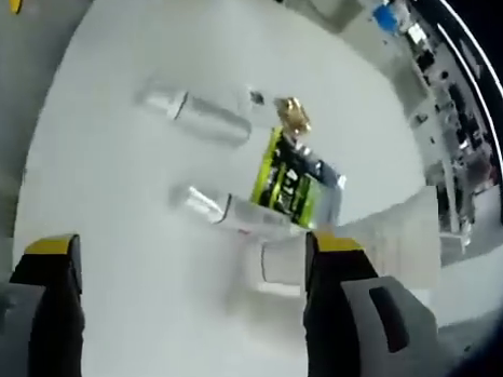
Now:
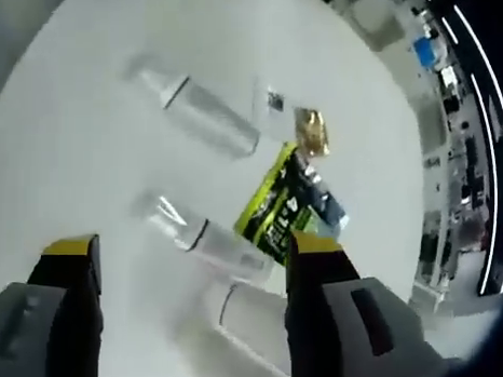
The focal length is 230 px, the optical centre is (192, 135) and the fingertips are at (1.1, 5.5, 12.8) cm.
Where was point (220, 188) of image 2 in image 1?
[230, 171]
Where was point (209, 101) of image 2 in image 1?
[207, 106]
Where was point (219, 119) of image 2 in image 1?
[217, 120]
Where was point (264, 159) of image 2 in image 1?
[259, 143]
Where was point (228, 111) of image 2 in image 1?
[223, 111]
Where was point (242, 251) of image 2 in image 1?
[263, 212]
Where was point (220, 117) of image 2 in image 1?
[217, 118]
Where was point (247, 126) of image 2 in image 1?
[241, 121]
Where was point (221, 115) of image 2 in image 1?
[218, 116]
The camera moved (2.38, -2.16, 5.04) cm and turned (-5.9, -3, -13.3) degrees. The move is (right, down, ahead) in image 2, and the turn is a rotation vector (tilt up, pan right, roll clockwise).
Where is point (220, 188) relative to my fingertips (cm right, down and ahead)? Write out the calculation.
In image 1: (230, 171)
Lens distortion: small
With the camera's turn undone = (230, 171) rotated by (5.9, 3, 13.3) degrees = (235, 157)
Shift in y = 157 - 188 = -31 px
Pixels from centre = 157 - 135 = 22 px
Depth = (focal length * move down - pixels from centre * move ahead) / shift = (230 * (-2.16) - 22 * 5.04) / (-31) = (-496.8 - 110.88) / (-31) = -607.68 / (-31) = 19.6 cm
Right of the camera = (x - centre x) * depth / focal length = (220 - 192) * 19.6 / 230 = 2.4 cm
Down from the camera = (y - centre y) * depth / focal length = (188 - 135) * 19.6 / 230 = 4.5 cm
Offset = (right, down, depth) - fingertips = (2.4, 4.5, 19.6) - (1.1, 5.5, 12.8) = (1.3, -1.0, 6.8) cm
Would the fingertips close on that exact spot? no
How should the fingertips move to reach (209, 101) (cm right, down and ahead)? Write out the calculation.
In image 1: (207, 106)
Lens distortion: small
With the camera's turn undone = (207, 106) rotated by (5.9, 3, 13.3) degrees = (229, 87)
Shift in x = 229 - 209 = 20 px
Pixels from centre = 229 - 192 = 37 px
Depth = (focal length * move right - pixels from centre * move ahead) / shift = (230 * 2.38 - 37 * 5.04) / 20 = (547.4 - 186.48) / 20 = 360.92 / 20 = 18.0 cm
Right of the camera = (x - centre x) * depth / focal length = (209 - 192) * 18.0 / 230 = 1.3 cm
Down from the camera = (y - centre y) * depth / focal length = (101 - 135) * 18.0 / 230 = -2.7 cm
Offset = (right, down, depth) - fingertips = (1.3, -2.7, 18.0) - (1.1, 5.5, 12.8) = (0.2, -8.2, 5.2) cm
Would the fingertips close on that exact spot? no
